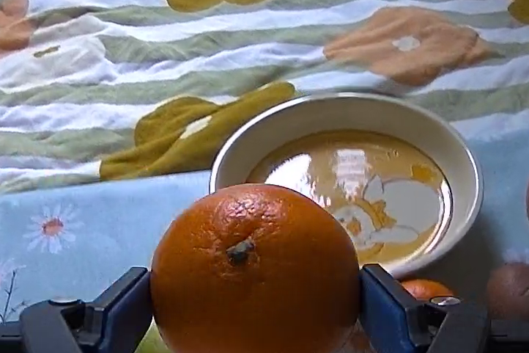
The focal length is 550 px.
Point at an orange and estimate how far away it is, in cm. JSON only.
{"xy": [254, 275], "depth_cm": 12.7}
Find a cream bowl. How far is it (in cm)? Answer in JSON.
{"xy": [388, 117], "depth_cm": 45.4}
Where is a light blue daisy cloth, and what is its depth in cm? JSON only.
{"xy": [63, 242], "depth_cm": 41.8}
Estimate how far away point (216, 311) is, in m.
0.126
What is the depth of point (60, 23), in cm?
114.7
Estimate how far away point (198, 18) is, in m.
1.097
